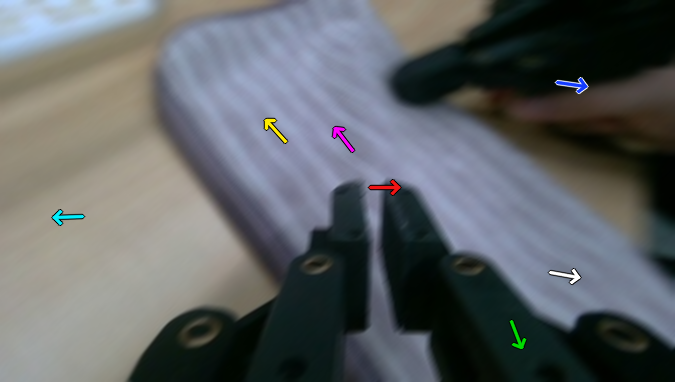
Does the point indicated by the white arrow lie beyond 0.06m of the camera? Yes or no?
Yes
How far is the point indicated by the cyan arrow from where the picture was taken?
Approximately 0.123m
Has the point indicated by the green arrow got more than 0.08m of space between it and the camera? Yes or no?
No
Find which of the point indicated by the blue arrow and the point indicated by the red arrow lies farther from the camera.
The point indicated by the blue arrow
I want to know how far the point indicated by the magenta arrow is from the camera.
Approximately 0.173m
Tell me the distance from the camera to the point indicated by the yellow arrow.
Approximately 0.164m
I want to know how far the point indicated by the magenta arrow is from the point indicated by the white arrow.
Approximately 0.135m
